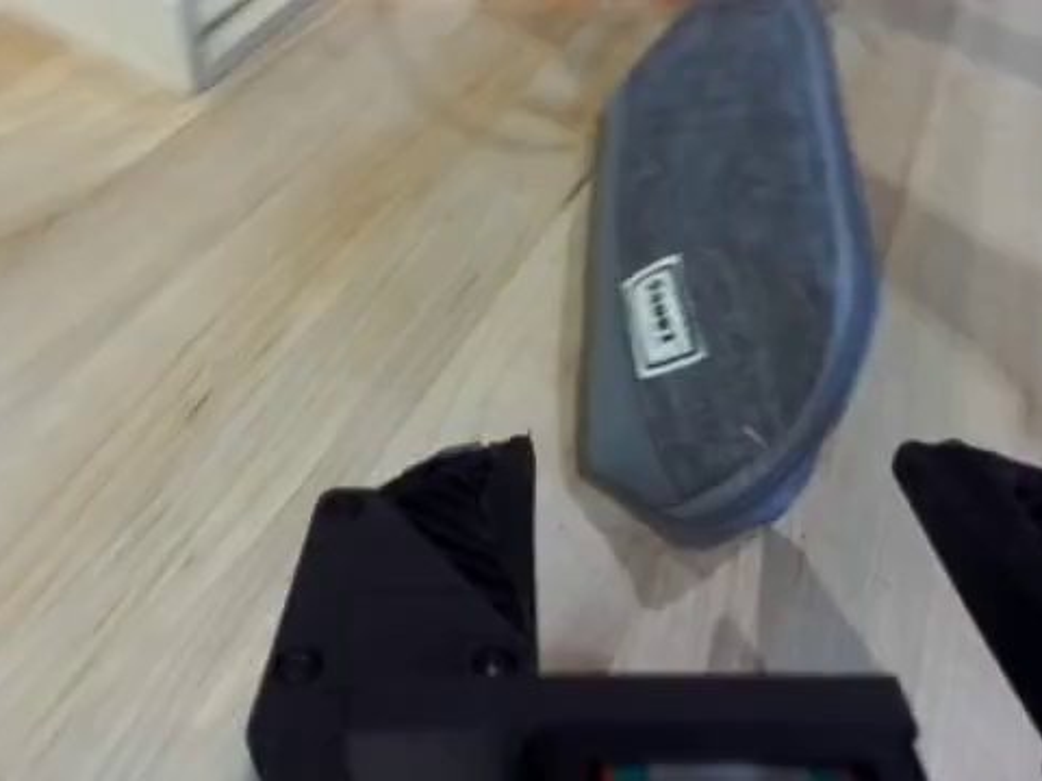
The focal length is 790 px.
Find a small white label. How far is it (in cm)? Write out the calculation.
Pixel: (667, 346)
Edge pixels: (630, 325), (691, 308)
Size in the image = √((691 − 630)² + (325 − 308)²) = 63 px
Physical size ≈ 1.9 cm
Distance from the camera = focal length × physical size / size in the image = 790 × 1.9 / 63 = 23.8 cm
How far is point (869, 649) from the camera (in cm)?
25.3
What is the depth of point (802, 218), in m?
0.222
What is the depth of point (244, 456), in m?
0.235
